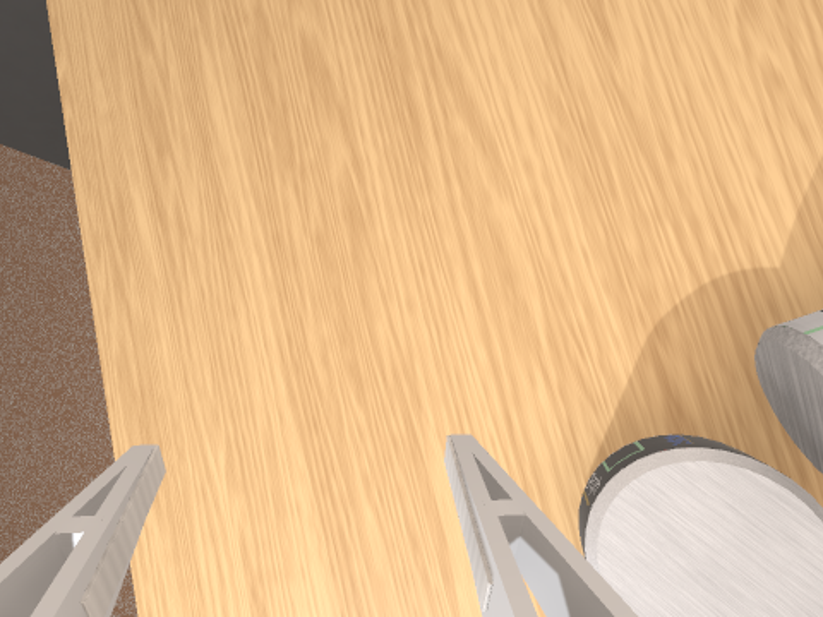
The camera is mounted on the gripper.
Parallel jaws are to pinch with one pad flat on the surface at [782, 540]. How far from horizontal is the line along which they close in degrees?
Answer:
around 90 deg
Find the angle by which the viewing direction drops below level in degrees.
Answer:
around 76 deg
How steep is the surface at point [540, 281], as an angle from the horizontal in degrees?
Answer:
around 0 deg
